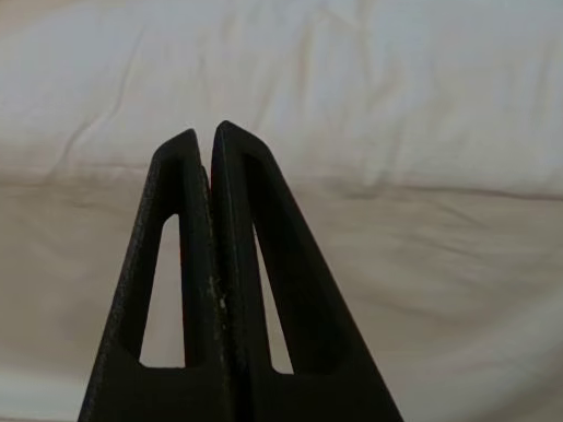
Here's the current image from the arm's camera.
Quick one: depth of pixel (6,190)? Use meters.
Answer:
0.414
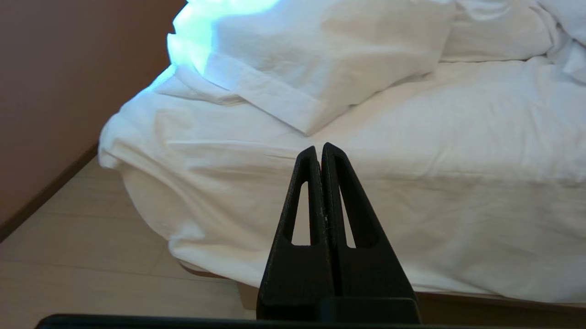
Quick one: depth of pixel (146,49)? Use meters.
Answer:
1.715
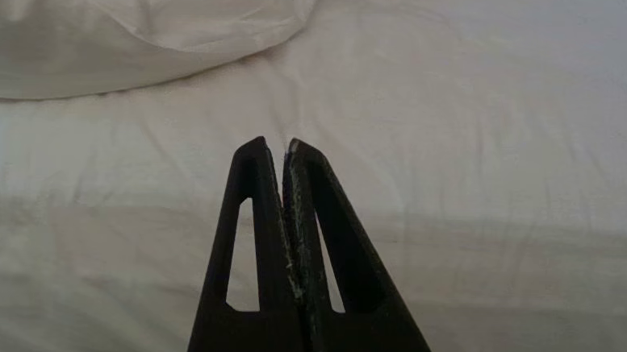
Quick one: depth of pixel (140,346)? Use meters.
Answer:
0.385
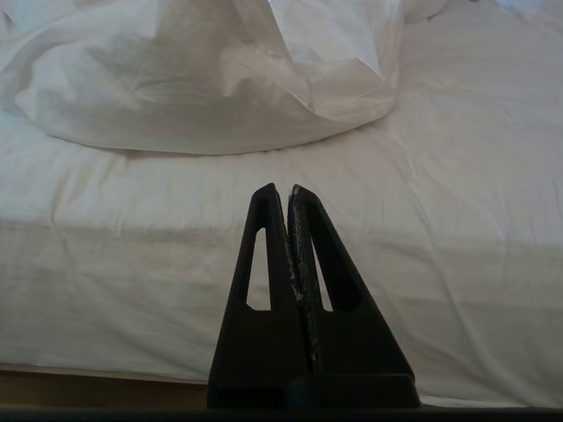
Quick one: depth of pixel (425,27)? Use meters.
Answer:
0.847
